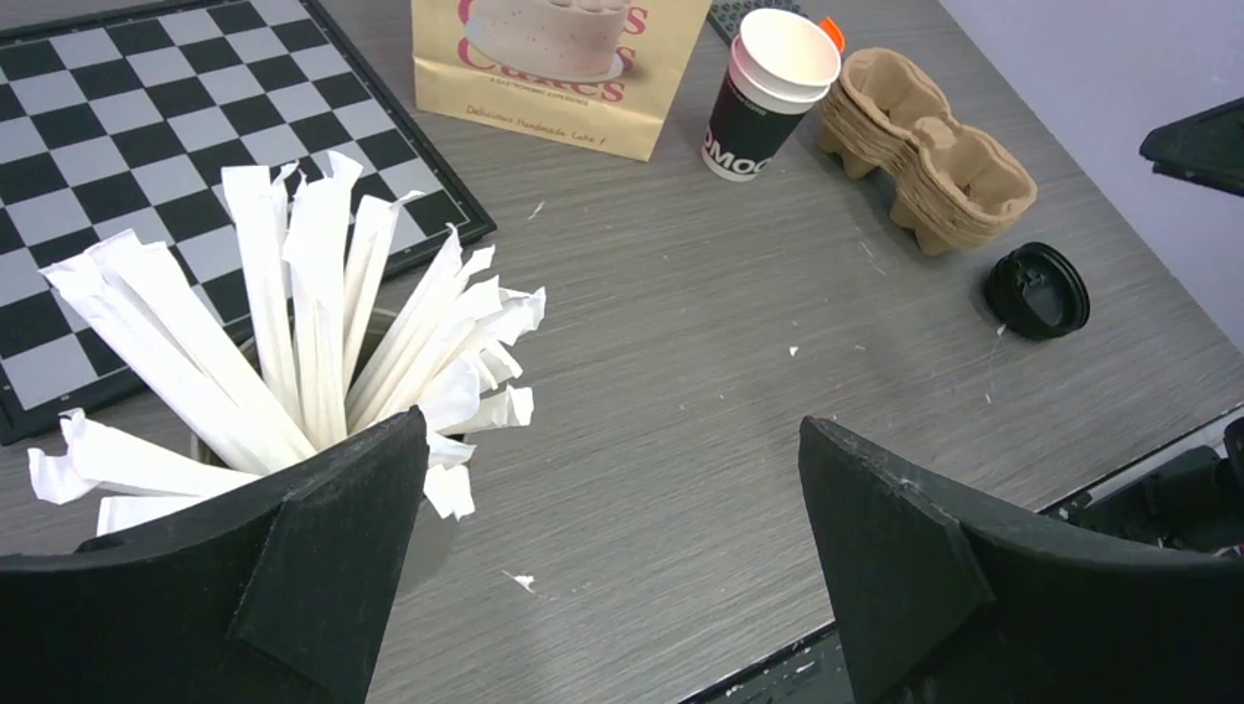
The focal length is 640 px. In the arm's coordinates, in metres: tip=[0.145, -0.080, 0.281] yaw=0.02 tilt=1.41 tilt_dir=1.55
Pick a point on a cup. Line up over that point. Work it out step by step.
Cup: at (784, 72)
Where the gripper would land: (503, 609)
Error right in the image ≈ 0.166 m
Error up in the image ≈ 0.372 m
Image right, in the arm's axes = (cos(yaw), sin(yaw)) = (cos(0.02), sin(0.02)) = (1.000, 0.020)
Image up, in the arm's axes = (-sin(yaw), cos(yaw)) = (-0.020, 1.000)
Move = error right * image right + error up * image up = 0.166 * (1.000, 0.020) + 0.372 * (-0.020, 1.000) = (0.159, 0.375) m
Target = tip + move = (0.145, -0.080) + (0.159, 0.375) = (0.304, 0.295) m
Length of the move = sqrt(0.159^2 + 0.375^2) = 0.407 m
Lined up before moving (within 0.02 m)? 0.407 >= 0.02, so no
